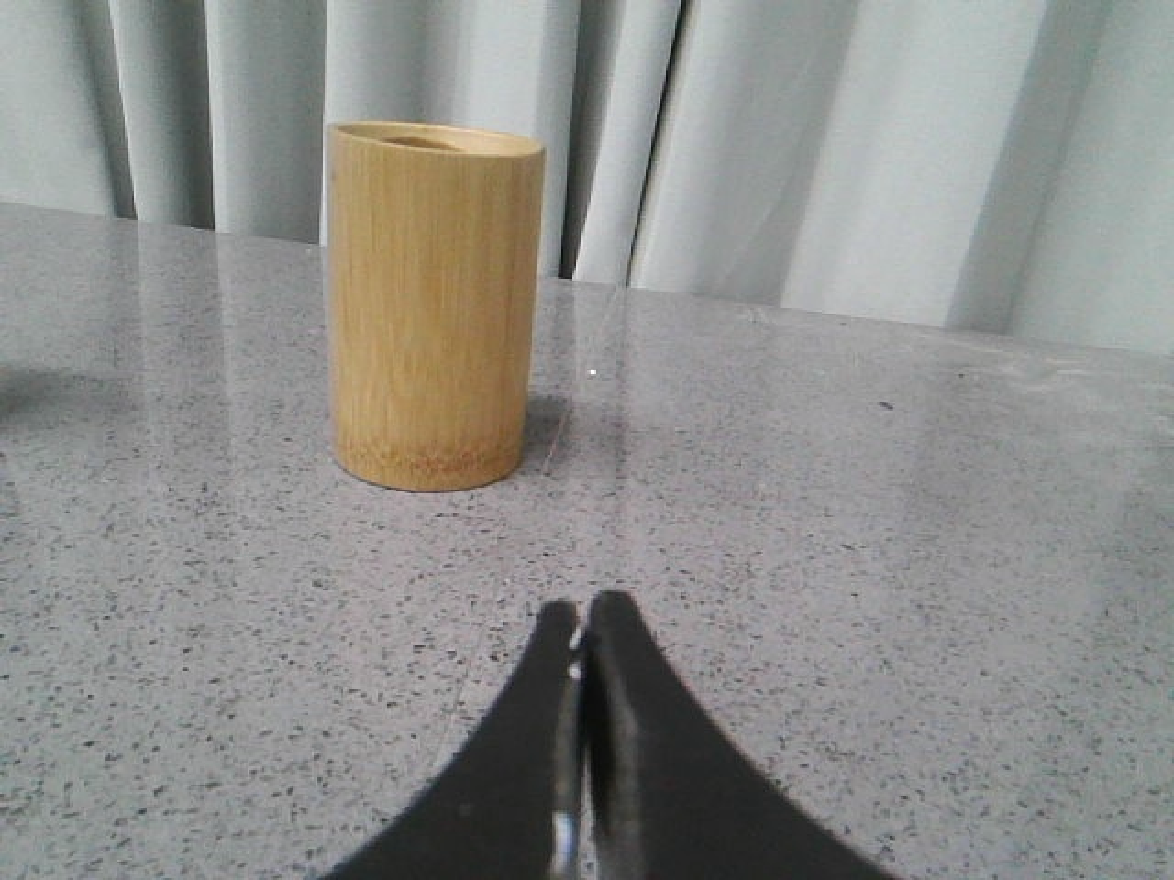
How much is the width of the bamboo holder, in cm? Format: JSON
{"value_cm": 7.5}
I need the length of the bamboo holder. Measure in cm. Format: JSON
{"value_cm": 14.8}
